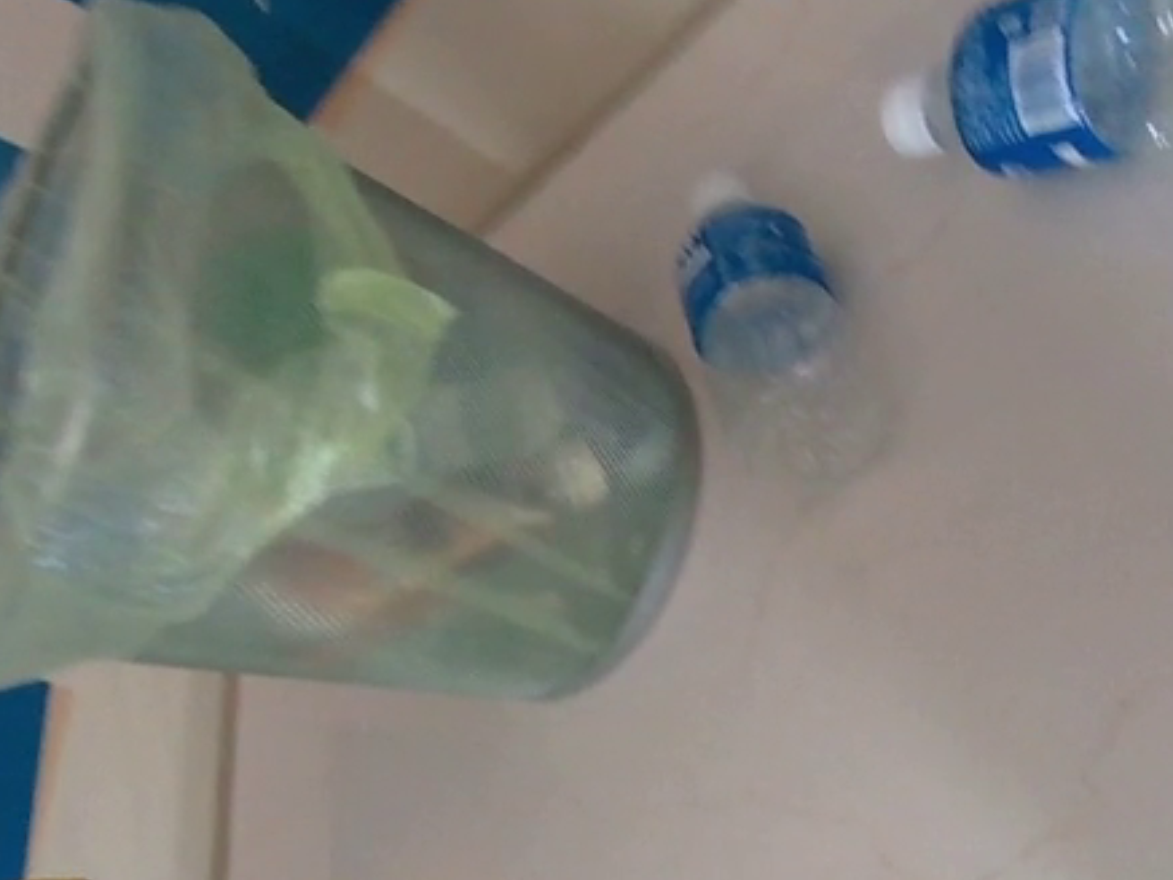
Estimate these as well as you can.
To pick up the bottle at pixel (x=801, y=401), how wide is it across? Tell me briefly.
Maybe 63 mm.
How far away from the viewer does the bottle at pixel (x=801, y=401) sit? Answer in a sentence.
It's about 481 mm away.
